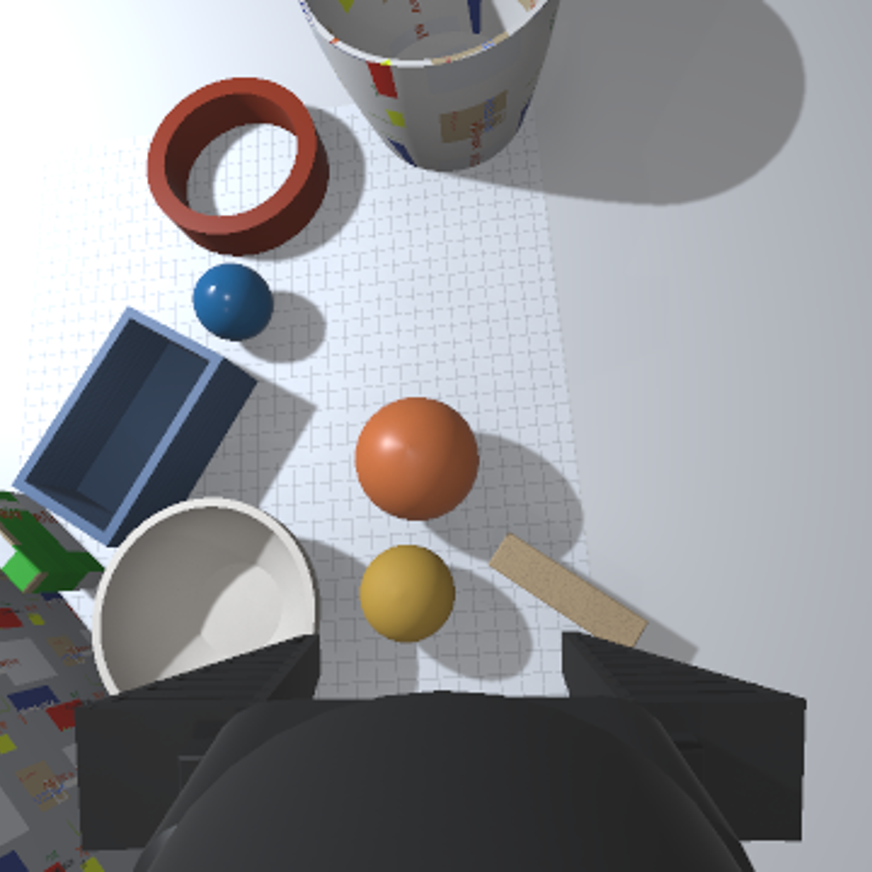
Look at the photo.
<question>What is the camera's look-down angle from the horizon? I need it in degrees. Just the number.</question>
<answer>76</answer>
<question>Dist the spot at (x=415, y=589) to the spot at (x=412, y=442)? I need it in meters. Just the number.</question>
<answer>0.062</answer>
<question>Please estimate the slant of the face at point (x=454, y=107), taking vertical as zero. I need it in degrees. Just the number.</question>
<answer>9</answer>
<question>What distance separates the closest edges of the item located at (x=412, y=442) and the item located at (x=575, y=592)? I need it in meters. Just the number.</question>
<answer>0.025</answer>
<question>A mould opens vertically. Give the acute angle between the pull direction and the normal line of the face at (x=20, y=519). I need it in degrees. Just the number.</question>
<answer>90</answer>
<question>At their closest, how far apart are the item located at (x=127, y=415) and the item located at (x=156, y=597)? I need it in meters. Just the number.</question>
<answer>0.005</answer>
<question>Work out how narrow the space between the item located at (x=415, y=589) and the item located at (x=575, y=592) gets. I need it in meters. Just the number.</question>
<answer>0.017</answer>
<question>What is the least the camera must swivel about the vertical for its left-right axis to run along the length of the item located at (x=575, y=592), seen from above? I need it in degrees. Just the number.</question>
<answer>34</answer>
